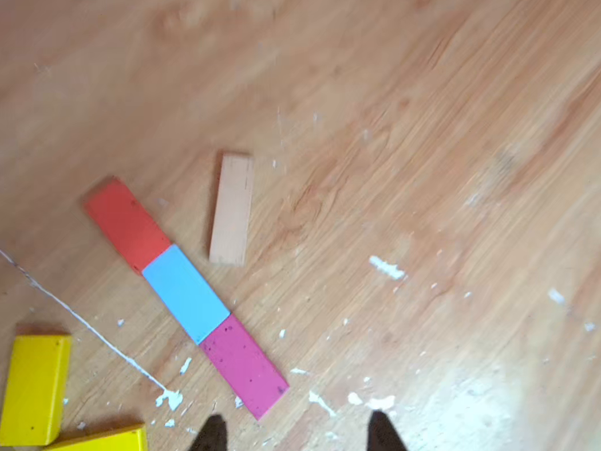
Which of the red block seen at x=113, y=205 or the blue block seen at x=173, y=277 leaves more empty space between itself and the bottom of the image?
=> the red block
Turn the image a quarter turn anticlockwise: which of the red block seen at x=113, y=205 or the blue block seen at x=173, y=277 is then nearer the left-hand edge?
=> the red block
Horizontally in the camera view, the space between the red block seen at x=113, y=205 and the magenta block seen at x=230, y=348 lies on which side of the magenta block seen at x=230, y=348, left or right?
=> left
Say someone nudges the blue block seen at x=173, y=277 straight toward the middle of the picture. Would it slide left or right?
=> right
